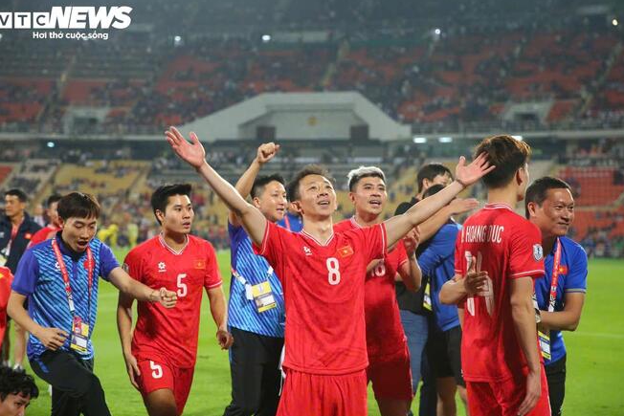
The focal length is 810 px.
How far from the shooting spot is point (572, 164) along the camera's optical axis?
4930 centimetres

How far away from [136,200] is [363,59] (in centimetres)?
2193

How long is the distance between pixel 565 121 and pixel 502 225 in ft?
161

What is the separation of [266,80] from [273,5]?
10.2 m

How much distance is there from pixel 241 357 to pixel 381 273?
1263mm

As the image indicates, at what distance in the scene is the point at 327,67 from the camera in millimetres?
64318

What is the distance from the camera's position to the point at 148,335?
625cm

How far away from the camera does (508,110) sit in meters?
54.7

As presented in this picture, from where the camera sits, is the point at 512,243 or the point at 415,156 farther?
the point at 415,156

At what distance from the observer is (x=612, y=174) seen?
154 ft

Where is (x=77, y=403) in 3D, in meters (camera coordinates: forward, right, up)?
(5.74, -1.66, -1.38)

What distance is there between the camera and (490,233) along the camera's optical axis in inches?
185

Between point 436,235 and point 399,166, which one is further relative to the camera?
point 399,166

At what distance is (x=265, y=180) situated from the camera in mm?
6825

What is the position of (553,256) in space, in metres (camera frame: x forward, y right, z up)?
(5.30, 1.57, -0.32)

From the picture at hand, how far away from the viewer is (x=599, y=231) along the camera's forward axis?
42.6 metres

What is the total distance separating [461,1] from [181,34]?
2352cm

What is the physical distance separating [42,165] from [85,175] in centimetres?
315

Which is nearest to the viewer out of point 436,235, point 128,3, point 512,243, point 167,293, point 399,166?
point 512,243

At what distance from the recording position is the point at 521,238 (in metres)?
4.59

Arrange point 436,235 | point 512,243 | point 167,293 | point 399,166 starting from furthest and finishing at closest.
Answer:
point 399,166 > point 436,235 > point 167,293 > point 512,243

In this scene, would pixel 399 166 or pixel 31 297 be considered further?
pixel 399 166

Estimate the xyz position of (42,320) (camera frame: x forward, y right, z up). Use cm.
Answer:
(595, -197, -82)
